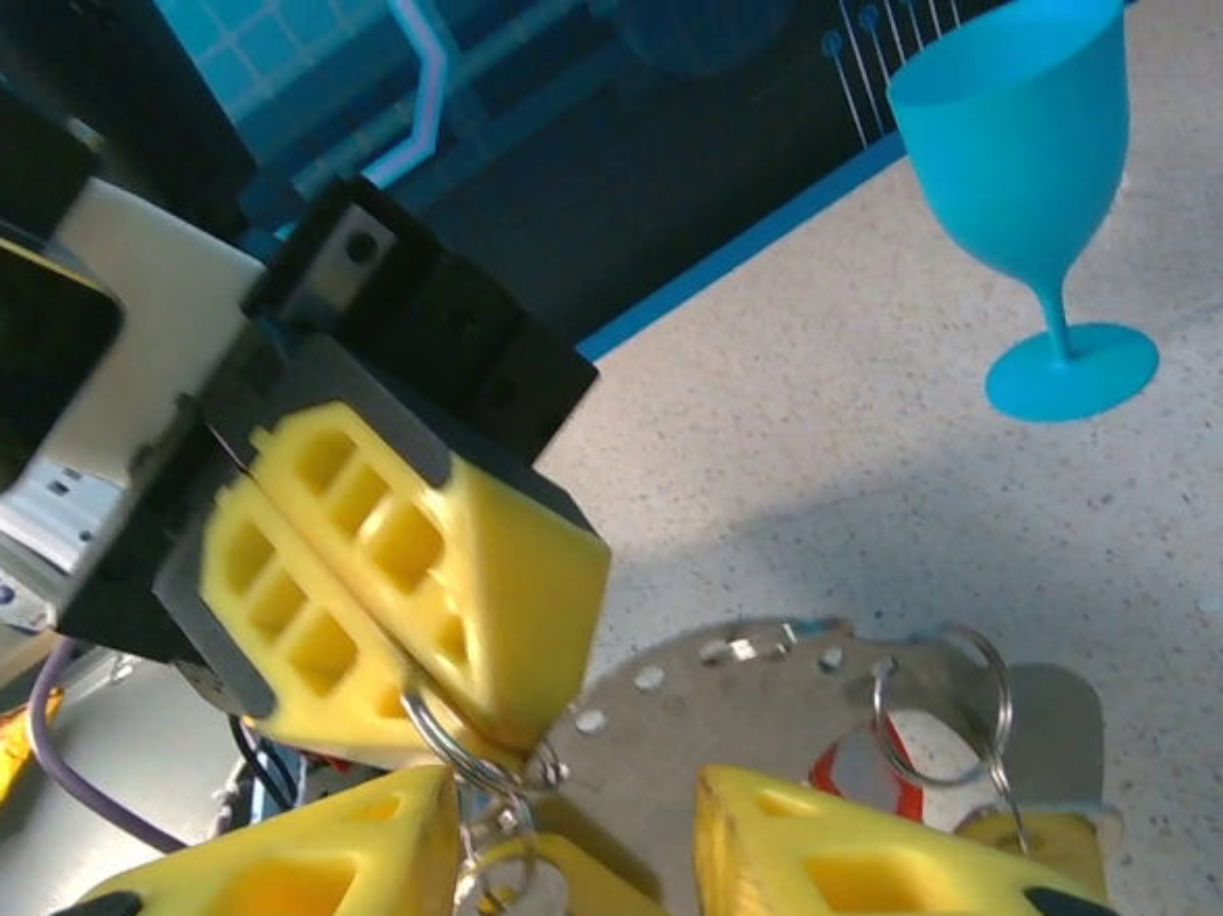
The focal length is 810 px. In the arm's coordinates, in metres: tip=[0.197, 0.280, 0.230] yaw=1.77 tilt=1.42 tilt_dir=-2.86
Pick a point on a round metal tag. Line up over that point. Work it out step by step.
Round metal tag: at (786, 695)
Spot straight below the gripper: below the picture
Error right in the picture: about 0.023 m
Error up in the picture: about 0.020 m
Picture right, in the arm's axes = (cos(yaw), sin(yaw)) = (cos(1.77), sin(1.77)) = (-0.198, 0.980)
Picture up, in the arm's axes = (-sin(yaw), cos(yaw)) = (-0.980, -0.198)
Move = error right * picture right + error up * picture up = 0.023 * (-0.198, 0.980) + 0.020 * (-0.980, -0.198) = (-0.024, 0.019) m
New position = tip + move = (0.197, 0.280) + (-0.024, 0.019) = (0.173, 0.299) m
Length of the move = sqrt((-0.024)^2 + 0.019^2) = 0.031 m
Lined up to begin with (within 0.02 m)? 0.031 >= 0.02, so no
